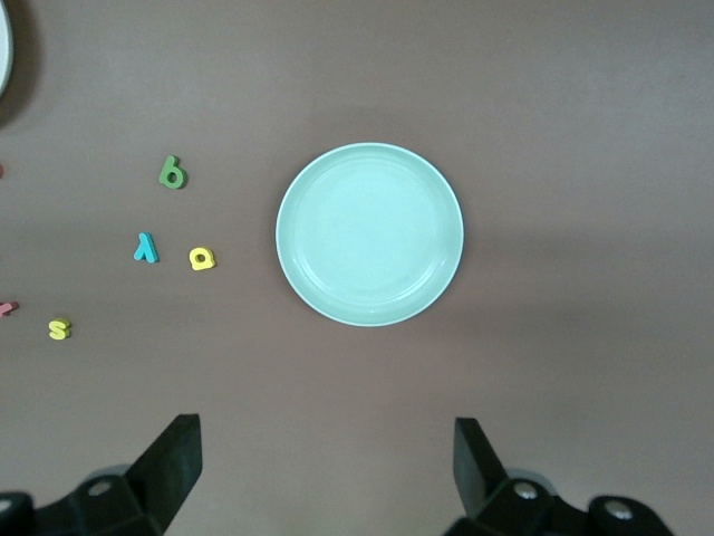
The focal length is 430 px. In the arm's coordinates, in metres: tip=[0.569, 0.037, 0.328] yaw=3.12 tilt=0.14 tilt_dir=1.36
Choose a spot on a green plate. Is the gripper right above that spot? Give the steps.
Green plate: pixel (369, 235)
Going straight down, the gripper lands at: (354, 250)
Gap right in the image ≈ 0.018 m
Gap up in the image ≈ 0.017 m
Image right, in the arm's axes = (cos(yaw), sin(yaw)) = (cos(3.12), sin(3.12)) = (-1.000, 0.022)
Image up, in the arm's axes = (-sin(yaw), cos(yaw)) = (-0.022, -1.000)
Move = gap right × image right + gap up × image up = 0.018 × (-1.000, 0.022) + 0.017 × (-0.022, -1.000) = (-0.018, -0.017) m
Target = tip + move = (0.569, 0.037) + (-0.018, -0.017) = (0.551, 0.020) m
Distance to move = √((-0.018)² + (-0.017)²) = 0.025 m
Lined up (within 0.02 m)? 0.025 ≥ 0.02, so no
